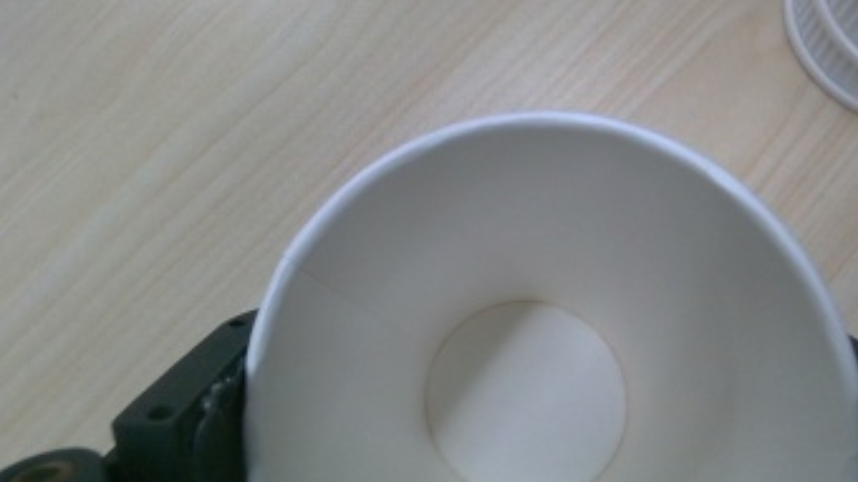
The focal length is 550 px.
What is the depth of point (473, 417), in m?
0.129
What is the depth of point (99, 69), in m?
0.188
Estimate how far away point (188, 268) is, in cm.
17.3
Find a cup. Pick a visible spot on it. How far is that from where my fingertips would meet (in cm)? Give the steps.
Where the fingertips would meet: at (508, 334), depth ~ 11.4 cm
Cup: at (546, 412), depth ~ 12.6 cm
Ahead = object depth - fingertip depth = 12.6 - 11.4 = 1.2 cm
Right of the fingertips ~ 1.0 cm
Down from the fingertips ~ 1.9 cm
Total distance = sqrt(ahead**2 + right**2 + down**2) = sqrt(1.2**2 + 1.0**2 + 1.9**2) = 2.5 cm
